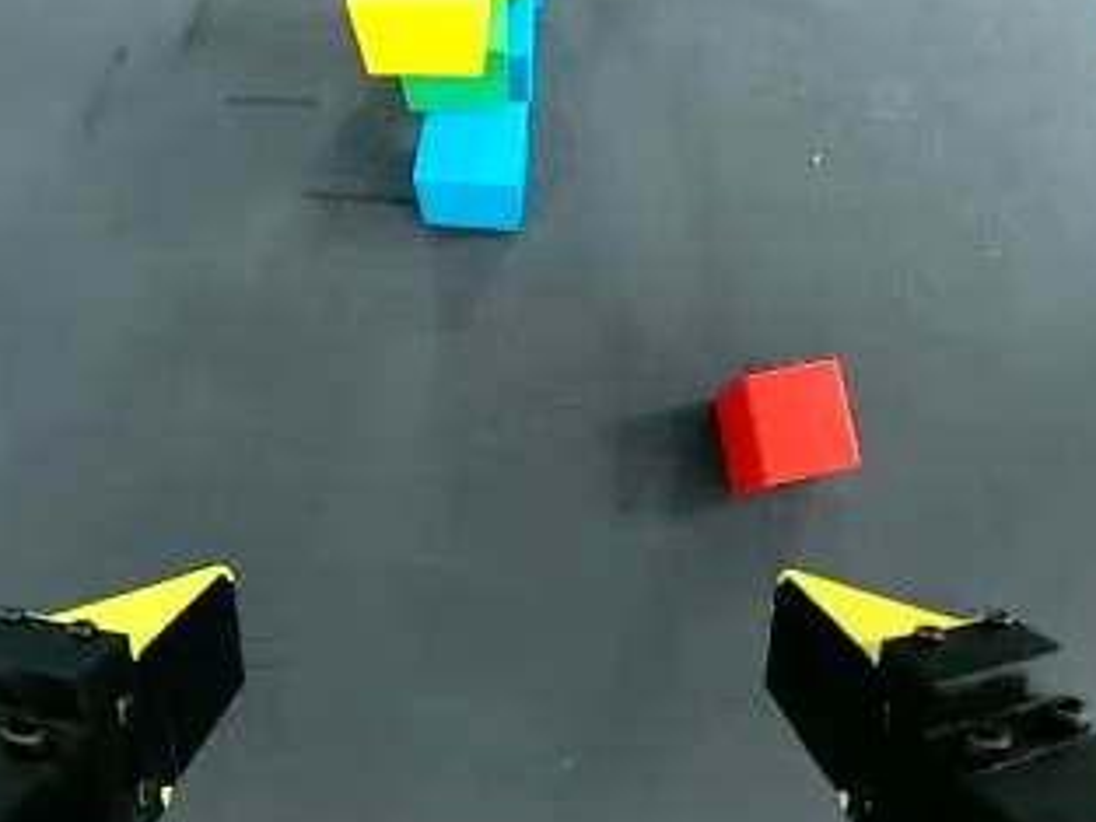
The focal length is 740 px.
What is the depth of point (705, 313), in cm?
22.5
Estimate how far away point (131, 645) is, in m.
0.071
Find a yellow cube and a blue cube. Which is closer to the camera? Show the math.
Yellow cube: pixel (418, 1), depth ≈ 15.7 cm
Blue cube: pixel (474, 159), depth ≈ 20.8 cm
Comparison: 15.7 < 20.8
Closer: yellow cube
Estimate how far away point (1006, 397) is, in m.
0.213
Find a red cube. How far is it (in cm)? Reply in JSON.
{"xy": [786, 417], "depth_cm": 18.6}
